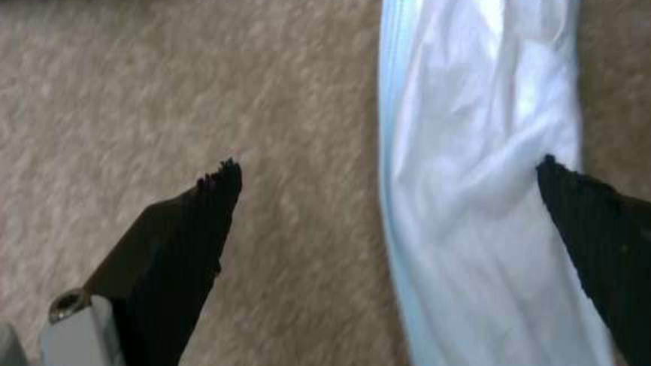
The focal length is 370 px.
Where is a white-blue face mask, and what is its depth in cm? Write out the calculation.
Location: (507, 334)
Edges: (380, 171), (579, 153)
Apparent size = √((579 - 380)² + (171 - 153)²) = 200 px
Actual size ≈ 6.7 cm
Distance = focal length × actual size / apparent size = 370 × 6.7 / 200 = 12.4 cm
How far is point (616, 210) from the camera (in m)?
0.091
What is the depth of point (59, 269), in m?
0.139
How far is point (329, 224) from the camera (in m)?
0.133
